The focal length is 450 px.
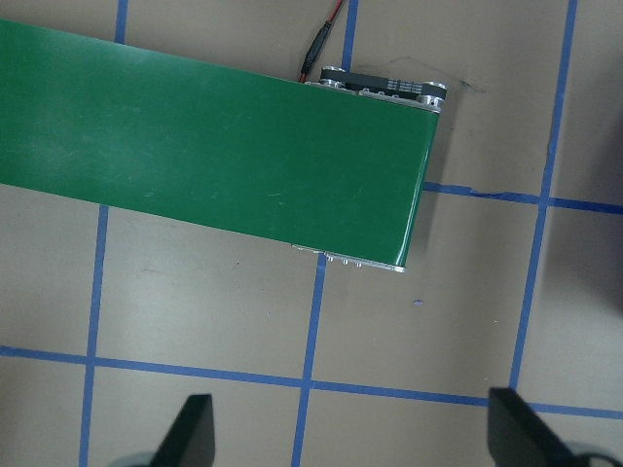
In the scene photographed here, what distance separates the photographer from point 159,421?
51.7cm

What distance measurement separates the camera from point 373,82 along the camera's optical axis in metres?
0.433

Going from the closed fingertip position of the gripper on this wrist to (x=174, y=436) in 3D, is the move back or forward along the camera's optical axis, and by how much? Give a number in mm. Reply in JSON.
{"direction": "back", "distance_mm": 42}

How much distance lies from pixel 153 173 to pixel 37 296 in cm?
21.7

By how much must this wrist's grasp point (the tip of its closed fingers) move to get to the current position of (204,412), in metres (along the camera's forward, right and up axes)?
(-0.025, -0.044, 0.006)

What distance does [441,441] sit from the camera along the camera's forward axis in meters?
0.528

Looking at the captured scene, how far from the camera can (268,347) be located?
512 mm

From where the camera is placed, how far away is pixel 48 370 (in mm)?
508

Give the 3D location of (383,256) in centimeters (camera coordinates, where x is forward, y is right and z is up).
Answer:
(43.3, 6.3, -2.5)

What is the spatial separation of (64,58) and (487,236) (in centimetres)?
46.5

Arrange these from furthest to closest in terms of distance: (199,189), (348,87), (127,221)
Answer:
(127,221), (348,87), (199,189)

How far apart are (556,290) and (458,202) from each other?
0.153 meters

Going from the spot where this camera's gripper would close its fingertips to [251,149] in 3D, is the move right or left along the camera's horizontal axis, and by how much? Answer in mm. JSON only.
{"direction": "left", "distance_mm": 73}

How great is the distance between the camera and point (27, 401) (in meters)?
0.510

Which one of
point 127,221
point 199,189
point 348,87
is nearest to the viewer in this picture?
point 199,189

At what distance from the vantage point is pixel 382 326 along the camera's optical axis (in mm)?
513

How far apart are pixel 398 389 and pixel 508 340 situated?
5.49 inches

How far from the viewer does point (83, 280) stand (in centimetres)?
50.0

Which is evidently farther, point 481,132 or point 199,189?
point 481,132

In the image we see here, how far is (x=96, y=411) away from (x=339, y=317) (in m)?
0.298

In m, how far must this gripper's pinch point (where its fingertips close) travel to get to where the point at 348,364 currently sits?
0.370

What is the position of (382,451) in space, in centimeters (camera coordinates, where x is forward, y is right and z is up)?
(52.7, 7.6, -26.0)

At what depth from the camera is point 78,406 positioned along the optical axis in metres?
0.513

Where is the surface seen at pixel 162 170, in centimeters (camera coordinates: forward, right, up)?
(42.2, -14.6, 5.6)

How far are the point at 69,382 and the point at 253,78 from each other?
15.61 inches
